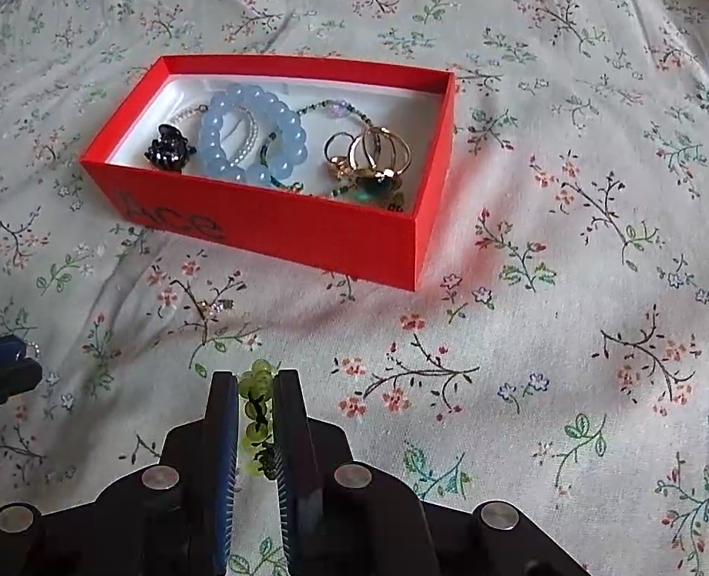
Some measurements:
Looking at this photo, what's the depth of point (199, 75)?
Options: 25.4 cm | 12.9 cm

25.4 cm

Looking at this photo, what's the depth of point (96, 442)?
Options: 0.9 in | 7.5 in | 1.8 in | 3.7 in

7.5 in

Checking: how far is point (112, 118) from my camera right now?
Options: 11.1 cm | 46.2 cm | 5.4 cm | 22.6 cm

22.6 cm

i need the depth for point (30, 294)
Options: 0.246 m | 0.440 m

0.246 m

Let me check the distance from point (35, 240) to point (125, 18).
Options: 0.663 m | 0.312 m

0.312 m

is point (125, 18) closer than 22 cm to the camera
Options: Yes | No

No

